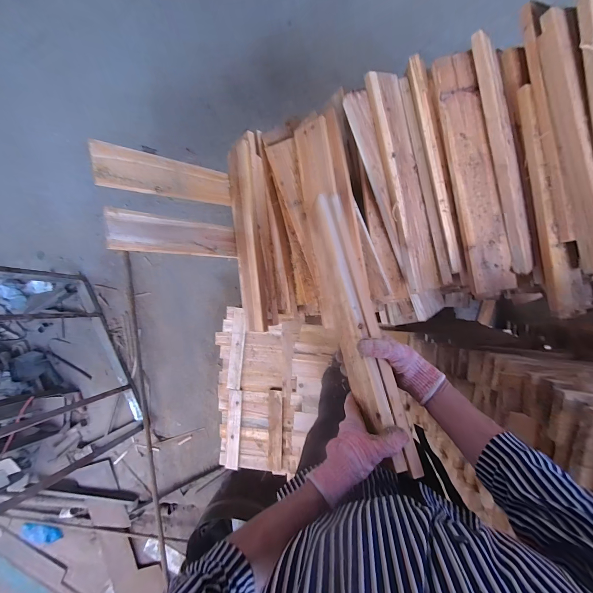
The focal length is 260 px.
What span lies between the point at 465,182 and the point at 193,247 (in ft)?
2.044

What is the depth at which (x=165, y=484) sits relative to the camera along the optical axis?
209.2cm

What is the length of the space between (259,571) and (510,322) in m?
1.899

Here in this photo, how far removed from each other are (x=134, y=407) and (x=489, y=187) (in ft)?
8.495

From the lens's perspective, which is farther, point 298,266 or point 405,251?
point 298,266

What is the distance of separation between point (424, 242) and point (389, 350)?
0.322m

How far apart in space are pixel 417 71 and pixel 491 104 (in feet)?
0.546

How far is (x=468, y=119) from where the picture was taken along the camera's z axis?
54.6 centimetres

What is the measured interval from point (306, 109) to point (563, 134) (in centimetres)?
196.7

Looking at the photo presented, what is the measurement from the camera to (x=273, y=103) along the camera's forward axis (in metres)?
2.026

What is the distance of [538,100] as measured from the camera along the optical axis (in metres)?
0.525

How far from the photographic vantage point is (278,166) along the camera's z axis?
681 millimetres

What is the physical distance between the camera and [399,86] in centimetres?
59.3

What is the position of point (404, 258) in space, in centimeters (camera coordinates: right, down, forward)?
(24.4, -8.5, 59.0)

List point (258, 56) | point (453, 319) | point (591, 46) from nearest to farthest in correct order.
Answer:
point (591, 46) < point (453, 319) < point (258, 56)

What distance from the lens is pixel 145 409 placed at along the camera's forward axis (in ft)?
6.985

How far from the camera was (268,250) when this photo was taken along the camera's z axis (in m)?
0.698

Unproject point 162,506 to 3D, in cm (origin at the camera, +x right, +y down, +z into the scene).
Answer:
(-108.3, 169.2, 210.9)

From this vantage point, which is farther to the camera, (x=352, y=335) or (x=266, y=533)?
(x=352, y=335)

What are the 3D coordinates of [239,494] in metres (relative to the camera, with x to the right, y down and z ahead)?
(-0.395, 1.368, 1.810)

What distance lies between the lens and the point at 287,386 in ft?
5.108

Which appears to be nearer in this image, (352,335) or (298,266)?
(352,335)

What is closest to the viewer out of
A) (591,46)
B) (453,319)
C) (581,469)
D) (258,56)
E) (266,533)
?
(266,533)
